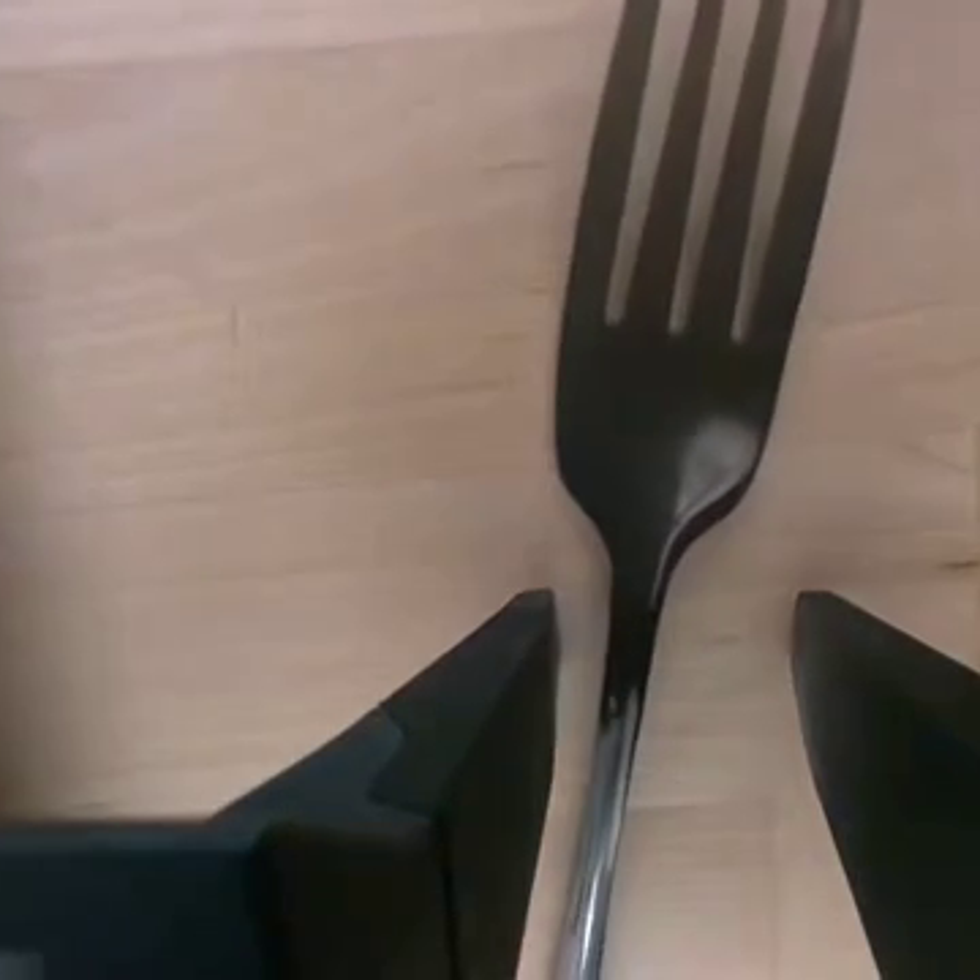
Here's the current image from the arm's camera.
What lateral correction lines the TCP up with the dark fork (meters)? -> left 0.003
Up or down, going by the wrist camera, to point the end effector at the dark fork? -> up
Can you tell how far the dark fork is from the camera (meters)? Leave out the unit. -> 0.102
